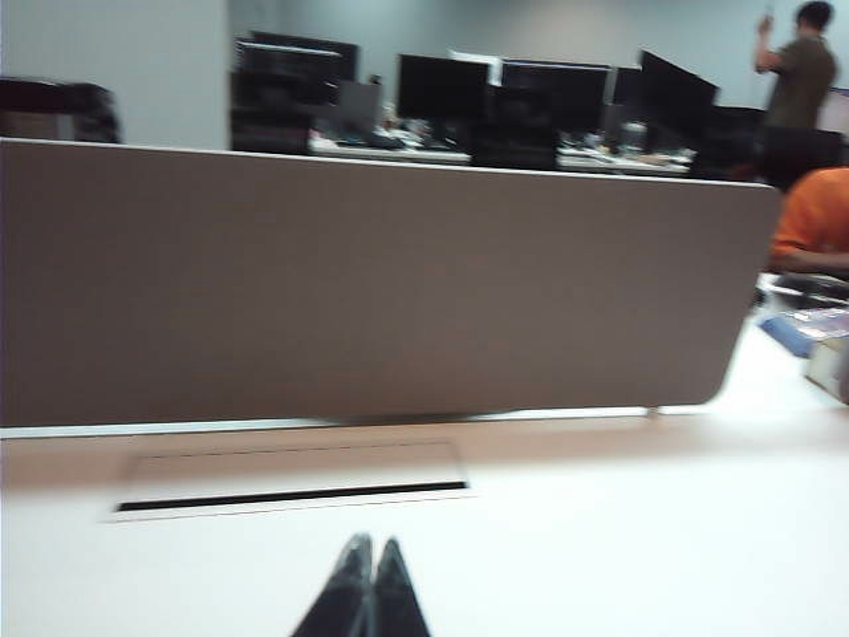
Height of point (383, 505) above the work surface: 0cm.
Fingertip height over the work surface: 37cm.
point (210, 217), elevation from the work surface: 28cm.
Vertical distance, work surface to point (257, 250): 25cm.
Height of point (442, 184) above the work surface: 33cm.
